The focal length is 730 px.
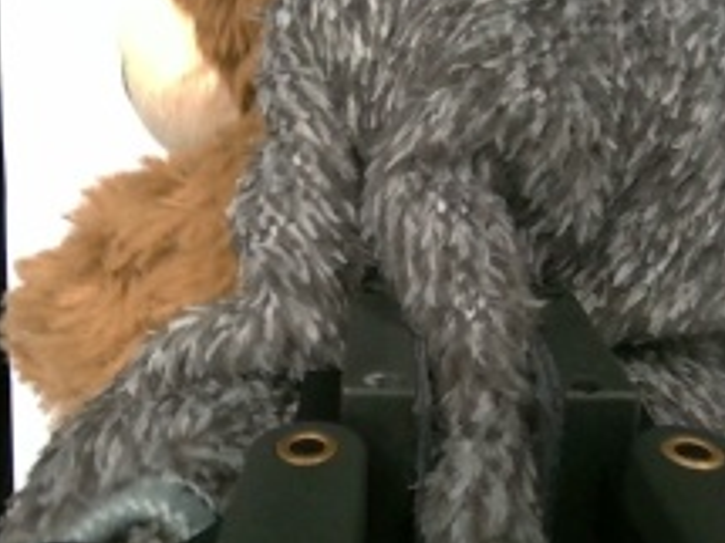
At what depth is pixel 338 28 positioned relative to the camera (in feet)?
0.34

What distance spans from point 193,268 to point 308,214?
0.07 meters

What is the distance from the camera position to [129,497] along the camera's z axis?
0.09m

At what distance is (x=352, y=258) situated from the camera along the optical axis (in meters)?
0.10

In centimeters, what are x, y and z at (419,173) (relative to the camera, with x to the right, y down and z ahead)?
(0.7, -1.2, 9.2)

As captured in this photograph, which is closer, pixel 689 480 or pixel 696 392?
pixel 689 480

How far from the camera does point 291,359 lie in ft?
0.32

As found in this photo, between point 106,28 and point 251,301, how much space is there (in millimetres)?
232

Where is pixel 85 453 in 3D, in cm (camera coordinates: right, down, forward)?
(-3.5, 2.3, 9.4)

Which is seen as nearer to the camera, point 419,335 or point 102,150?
point 419,335

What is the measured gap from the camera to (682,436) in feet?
0.24

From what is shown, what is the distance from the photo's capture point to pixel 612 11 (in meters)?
0.10

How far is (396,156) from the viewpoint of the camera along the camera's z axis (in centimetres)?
9.4

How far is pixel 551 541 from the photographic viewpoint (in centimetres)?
7.8

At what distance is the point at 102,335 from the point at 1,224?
0.741 feet

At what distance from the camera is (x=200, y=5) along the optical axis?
0.596 feet

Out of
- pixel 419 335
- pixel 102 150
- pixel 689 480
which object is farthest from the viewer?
pixel 102 150

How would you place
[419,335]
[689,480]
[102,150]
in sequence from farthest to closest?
[102,150]
[419,335]
[689,480]

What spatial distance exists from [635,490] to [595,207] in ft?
0.13

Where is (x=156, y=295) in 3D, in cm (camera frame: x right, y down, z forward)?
(-4.7, 0.5, 16.9)

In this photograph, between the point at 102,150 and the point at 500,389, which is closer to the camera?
the point at 500,389

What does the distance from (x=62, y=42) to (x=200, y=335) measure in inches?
9.23

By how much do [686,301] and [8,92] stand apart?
26.9 cm
